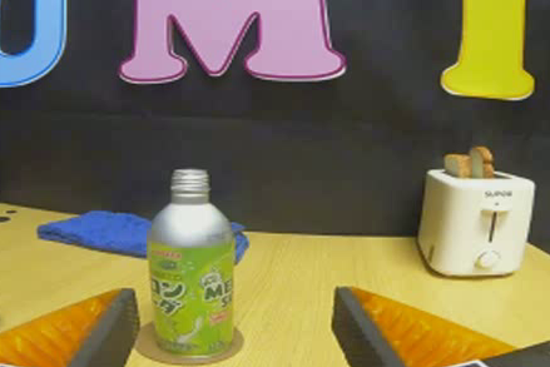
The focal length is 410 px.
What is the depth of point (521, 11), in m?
0.55
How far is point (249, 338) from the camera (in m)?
0.37
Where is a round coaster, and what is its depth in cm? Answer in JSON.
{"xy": [189, 361], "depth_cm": 32.4}
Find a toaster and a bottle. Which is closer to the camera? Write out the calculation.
Toaster: pixel (474, 207), depth ≈ 47.4 cm
Bottle: pixel (189, 232), depth ≈ 32.9 cm
Compare the depths: 32.9 < 47.4
Closer to the camera: bottle
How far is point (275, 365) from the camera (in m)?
0.32
